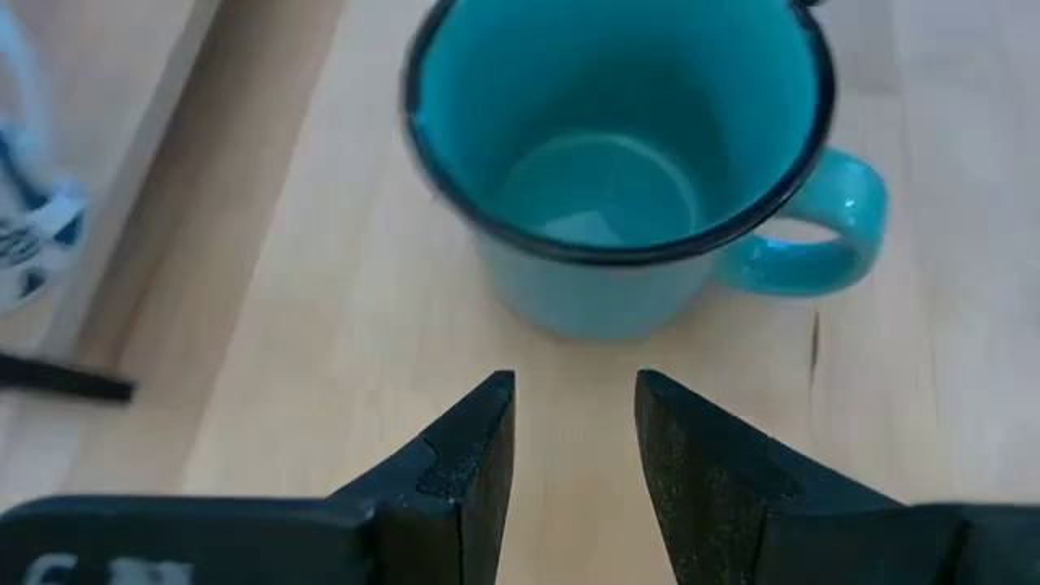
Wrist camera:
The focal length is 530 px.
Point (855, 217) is 76 mm above the work surface.
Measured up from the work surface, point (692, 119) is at 50 mm.
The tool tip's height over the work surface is 95 mm.
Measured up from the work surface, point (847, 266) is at 57 mm.
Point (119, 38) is 43 mm above the work surface.
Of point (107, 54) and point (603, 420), point (107, 54) is higher.
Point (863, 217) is 75 mm above the work surface.
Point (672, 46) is 71 mm above the work surface.
